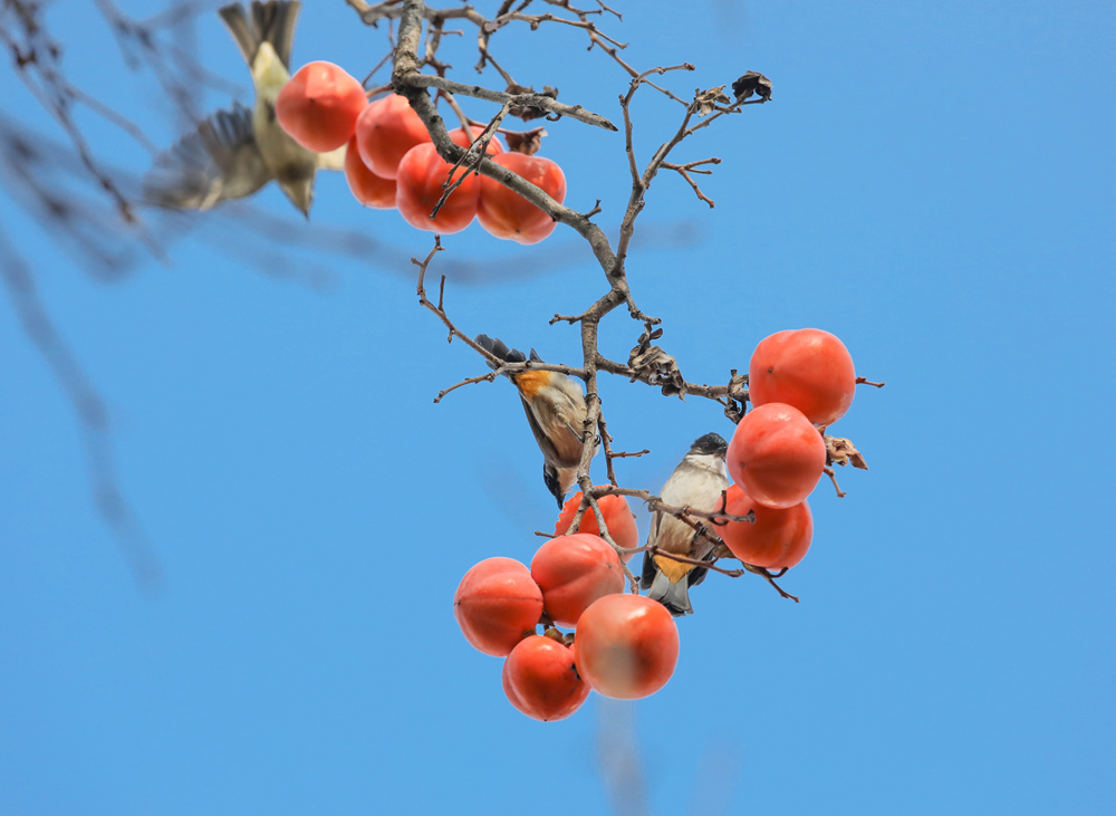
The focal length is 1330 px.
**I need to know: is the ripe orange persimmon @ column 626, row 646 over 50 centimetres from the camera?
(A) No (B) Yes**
(B) Yes

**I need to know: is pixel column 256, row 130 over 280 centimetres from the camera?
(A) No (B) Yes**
(A) No

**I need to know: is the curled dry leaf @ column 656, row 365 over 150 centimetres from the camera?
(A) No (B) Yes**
(A) No

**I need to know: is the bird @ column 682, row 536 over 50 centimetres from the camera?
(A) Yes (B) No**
(A) Yes

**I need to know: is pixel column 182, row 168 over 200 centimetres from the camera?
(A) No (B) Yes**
(A) No

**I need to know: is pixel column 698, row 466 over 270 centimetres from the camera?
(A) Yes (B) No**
(B) No

